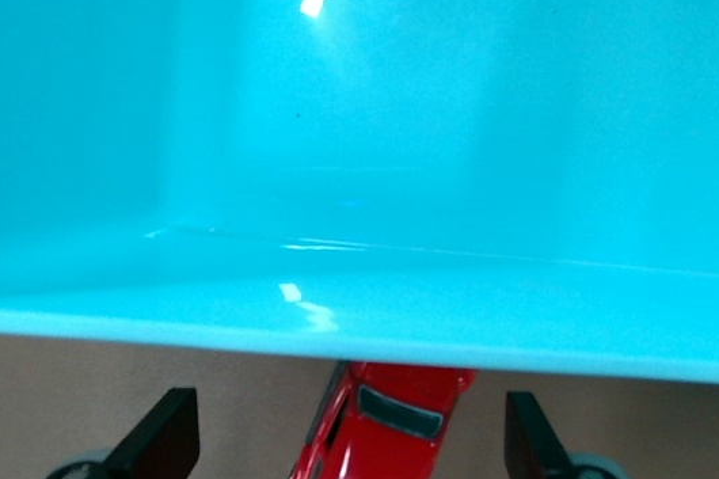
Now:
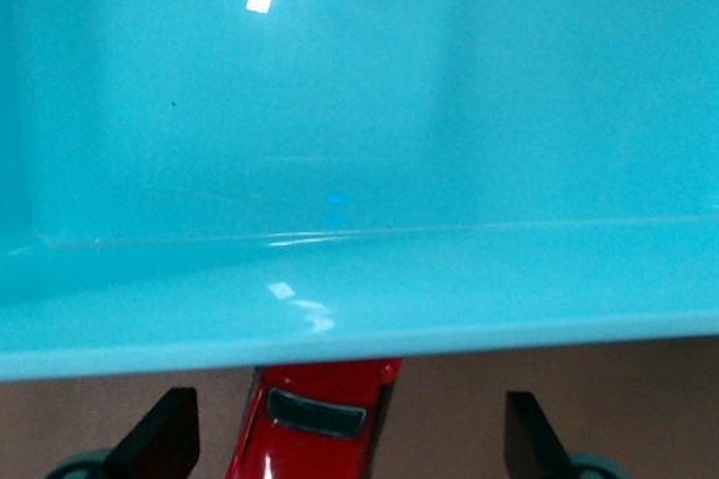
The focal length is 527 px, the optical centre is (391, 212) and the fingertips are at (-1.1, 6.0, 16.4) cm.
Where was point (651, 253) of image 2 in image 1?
[704, 305]
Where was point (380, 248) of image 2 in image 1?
[461, 270]
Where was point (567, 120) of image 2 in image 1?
[646, 172]
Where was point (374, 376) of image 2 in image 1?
[452, 386]
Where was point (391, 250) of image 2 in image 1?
[469, 272]
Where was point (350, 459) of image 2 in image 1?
[425, 459]
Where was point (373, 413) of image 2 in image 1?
[446, 419]
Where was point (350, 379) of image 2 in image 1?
[431, 386]
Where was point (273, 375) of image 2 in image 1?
[362, 372]
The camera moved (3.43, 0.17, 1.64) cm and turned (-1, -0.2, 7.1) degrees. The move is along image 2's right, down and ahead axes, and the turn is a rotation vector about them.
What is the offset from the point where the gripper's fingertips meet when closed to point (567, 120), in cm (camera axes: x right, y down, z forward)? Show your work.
Match in image 1: (646, 172)
Lens distortion: small
Without the rotation = (646, 172) rotated by (1, 0.2, -7.1) degrees = (641, 131)
Shift in x = 641 − 567 = 74 px
Pixels from centre = 641 − 391 = 250 px
Depth = (focal length × move right − pixels from centre × move ahead) / shift = (527 × 3.43 − 250 × 1.64) / 74 = (1807.61 − 410) / 74 = 1397.61 / 74 = 18.9 cm
Right of the camera = (x − centre x) × depth / focal length = (567 − 391) × 18.9 / 527 = 6.3 cm
Down from the camera = (y − centre y) × depth / focal length = (120 − 212) × 18.9 / 527 = -3.3 cm
Offset = (right, down, depth) − fingertips = (6.3, -3.3, 18.9) − (-1.1, 6.0, 16.4) = (7.4, -9.3, 2.5) cm
Between the fingers? no
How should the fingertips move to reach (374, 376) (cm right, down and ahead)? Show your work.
Match in image 1: (452, 386)
Lens distortion: small
Without the rotation = (452, 386) rotated by (1, 0.2, -7.1) degrees = (474, 367)
Shift in x = 474 − 374 = 100 px
Pixels from centre = 474 − 391 = 83 px
Depth = (focal length × move right − pixels from centre × move ahead) / shift = (527 × 3.43 − 83 × 1.64) / 100 = (1807.61 − 136.12) / 100 = 1671.49 / 100 = 16.7 cm
Right of the camera = (x − centre x) × depth / focal length = (374 − 391) × 16.7 / 527 = -0.5 cm
Down from the camera = (y − centre y) × depth / focal length = (376 − 212) × 16.7 / 527 = 5.2 cm
Offset = (right, down, depth) − fingertips = (-0.5, 5.2, 16.7) − (-1.1, 6.0, 16.4) = (0.6, -0.8, 0.3) cm
Between the fingers? yes
